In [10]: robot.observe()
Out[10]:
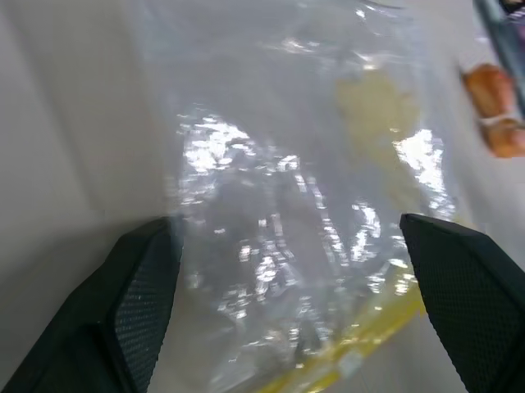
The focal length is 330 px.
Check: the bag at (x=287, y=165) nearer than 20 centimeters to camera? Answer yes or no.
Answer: yes
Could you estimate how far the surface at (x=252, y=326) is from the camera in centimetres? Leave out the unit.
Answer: 9.9
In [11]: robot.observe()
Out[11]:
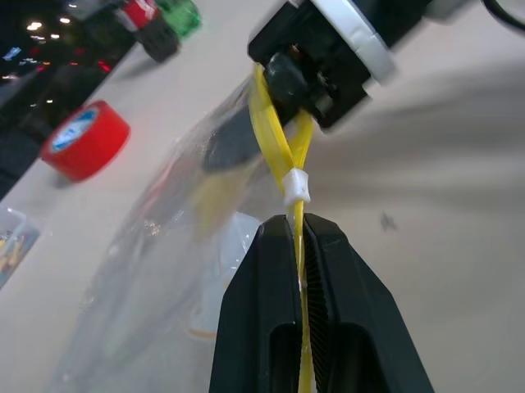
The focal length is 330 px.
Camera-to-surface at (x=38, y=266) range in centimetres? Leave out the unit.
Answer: 32.5
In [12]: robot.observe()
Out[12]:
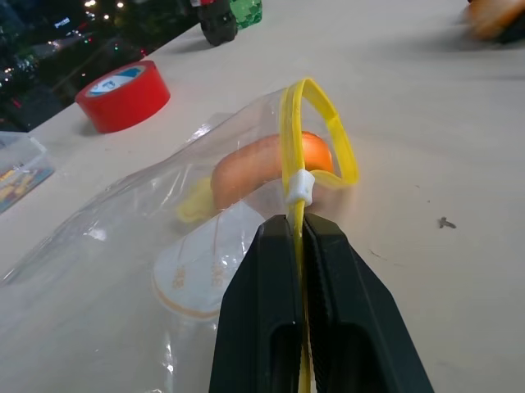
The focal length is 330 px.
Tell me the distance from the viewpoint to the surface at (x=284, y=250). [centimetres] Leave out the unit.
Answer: 7.2
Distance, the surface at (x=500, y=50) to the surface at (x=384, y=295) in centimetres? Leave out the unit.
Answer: 27.5
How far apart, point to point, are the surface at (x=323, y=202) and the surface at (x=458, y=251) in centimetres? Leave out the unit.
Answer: 7.1
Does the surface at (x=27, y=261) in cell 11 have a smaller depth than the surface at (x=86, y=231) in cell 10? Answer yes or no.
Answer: no
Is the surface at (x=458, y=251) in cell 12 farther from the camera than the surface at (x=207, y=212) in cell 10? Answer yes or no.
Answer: yes
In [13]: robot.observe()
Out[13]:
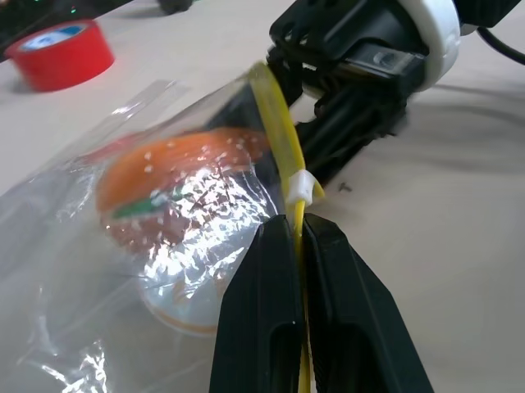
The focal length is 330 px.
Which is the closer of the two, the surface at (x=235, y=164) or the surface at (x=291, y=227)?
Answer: surface at (x=291, y=227)
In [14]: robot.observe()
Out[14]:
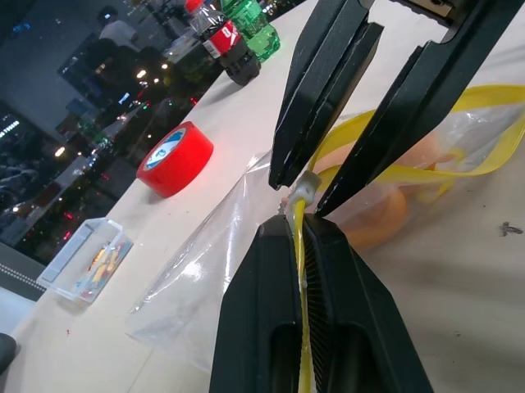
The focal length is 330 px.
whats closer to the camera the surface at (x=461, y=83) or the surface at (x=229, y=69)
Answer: surface at (x=461, y=83)
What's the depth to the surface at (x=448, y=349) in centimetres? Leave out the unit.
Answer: 11.7
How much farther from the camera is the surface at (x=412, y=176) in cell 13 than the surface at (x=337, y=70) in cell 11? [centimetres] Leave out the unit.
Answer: 2.8
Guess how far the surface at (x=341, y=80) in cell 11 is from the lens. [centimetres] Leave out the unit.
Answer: 13.6
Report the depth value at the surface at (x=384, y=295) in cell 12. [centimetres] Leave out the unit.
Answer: 6.5
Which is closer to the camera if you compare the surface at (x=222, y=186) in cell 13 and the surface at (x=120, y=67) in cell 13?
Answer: surface at (x=222, y=186) in cell 13
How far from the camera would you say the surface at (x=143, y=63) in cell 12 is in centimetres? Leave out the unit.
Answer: 41.9
